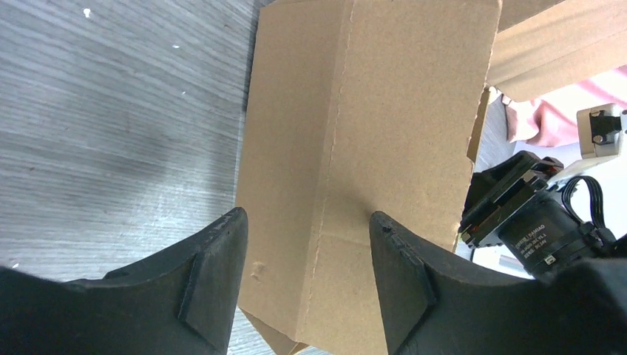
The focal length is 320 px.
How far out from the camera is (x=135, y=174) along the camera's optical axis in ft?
0.510

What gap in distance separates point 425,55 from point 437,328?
0.110 metres

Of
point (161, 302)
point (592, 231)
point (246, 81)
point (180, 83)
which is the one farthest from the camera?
point (592, 231)

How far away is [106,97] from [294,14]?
0.321 ft

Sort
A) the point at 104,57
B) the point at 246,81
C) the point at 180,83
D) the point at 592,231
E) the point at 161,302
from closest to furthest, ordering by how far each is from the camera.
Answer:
the point at 161,302 < the point at 104,57 < the point at 180,83 < the point at 246,81 < the point at 592,231

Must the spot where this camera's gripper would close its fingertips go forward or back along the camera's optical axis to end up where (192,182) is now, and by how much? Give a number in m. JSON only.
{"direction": "forward", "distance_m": 0.029}

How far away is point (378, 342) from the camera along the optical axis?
15.6 centimetres

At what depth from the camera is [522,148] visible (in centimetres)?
74.2

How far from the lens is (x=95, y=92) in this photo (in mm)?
137

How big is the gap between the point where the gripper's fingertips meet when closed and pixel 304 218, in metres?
0.011

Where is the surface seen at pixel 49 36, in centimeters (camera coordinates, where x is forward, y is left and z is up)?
(12.2, 10.2, 5.5)

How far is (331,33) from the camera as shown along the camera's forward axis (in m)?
0.150

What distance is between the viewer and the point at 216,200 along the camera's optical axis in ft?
0.630

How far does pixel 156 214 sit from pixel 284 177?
0.070m

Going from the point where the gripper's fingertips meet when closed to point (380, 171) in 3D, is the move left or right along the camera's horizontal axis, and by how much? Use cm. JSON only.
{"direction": "right", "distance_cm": 3.3}

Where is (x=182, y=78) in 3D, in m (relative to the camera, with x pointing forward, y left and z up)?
(0.162, 0.067, 0.051)

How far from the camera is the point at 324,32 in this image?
15.3 centimetres

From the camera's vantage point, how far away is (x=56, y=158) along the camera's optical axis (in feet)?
0.432

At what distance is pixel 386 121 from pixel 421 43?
3.6 cm

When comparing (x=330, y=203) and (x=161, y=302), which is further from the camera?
(x=330, y=203)

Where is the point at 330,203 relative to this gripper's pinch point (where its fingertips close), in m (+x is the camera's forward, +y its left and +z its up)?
(0.005, -0.011, 0.007)

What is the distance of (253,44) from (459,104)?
0.395 feet

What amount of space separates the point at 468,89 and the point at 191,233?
160 millimetres

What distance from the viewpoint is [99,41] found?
5.25 inches

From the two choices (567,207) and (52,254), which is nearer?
(52,254)

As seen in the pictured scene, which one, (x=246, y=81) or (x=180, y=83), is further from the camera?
(x=246, y=81)

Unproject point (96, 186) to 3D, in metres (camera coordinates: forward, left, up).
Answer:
(0.144, 0.099, -0.003)
